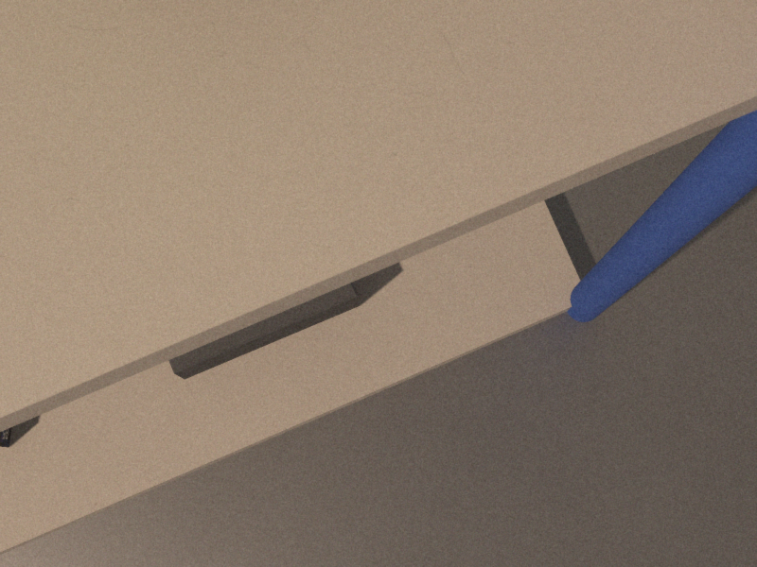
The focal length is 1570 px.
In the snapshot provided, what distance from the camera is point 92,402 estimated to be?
21.62 inches

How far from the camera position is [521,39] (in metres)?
0.244

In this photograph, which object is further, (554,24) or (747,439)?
(747,439)

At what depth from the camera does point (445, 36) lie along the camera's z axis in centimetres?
24.4

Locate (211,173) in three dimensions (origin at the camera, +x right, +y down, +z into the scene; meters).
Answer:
(-0.026, -0.017, 0.242)

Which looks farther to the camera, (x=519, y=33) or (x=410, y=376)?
(x=410, y=376)

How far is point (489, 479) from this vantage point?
56.0 cm

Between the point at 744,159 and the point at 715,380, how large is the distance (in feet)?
0.921

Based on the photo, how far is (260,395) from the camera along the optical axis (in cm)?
54.9

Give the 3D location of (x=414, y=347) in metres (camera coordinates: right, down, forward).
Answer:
(0.013, 0.022, 0.551)

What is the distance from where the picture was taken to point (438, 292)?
1.816 ft

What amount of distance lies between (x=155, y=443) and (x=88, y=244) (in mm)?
315

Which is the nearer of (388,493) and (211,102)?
(211,102)

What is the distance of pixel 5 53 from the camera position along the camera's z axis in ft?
0.802

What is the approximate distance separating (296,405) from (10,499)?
0.342 feet

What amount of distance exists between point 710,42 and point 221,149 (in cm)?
7.8

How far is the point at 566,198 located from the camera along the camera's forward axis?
0.573m

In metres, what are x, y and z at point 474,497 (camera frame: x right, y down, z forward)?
(0.034, 0.076, 0.559)

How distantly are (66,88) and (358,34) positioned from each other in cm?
4.6

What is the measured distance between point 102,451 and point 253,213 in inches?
12.72

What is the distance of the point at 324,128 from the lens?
243mm
